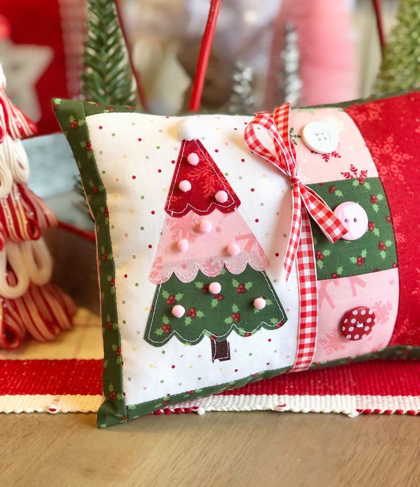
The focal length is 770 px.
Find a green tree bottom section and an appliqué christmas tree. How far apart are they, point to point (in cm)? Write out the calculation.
Green tree bottom section: at (213, 308), depth ≈ 39.3 cm
Appliqué christmas tree: at (208, 263), depth ≈ 39.3 cm
Offset in the image plane ≈ 2.3 cm
Depth offset = 39.3 − 39.3 = 0.0 cm
Distance = √(offset in the image plane² + depth offset²) = √(2.3² + 0.0²) = 2.3 cm
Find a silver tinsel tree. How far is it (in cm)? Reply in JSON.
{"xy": [290, 69], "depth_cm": 58.4}
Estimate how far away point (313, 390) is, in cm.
42.8
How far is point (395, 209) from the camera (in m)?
0.41
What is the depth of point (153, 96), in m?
0.61
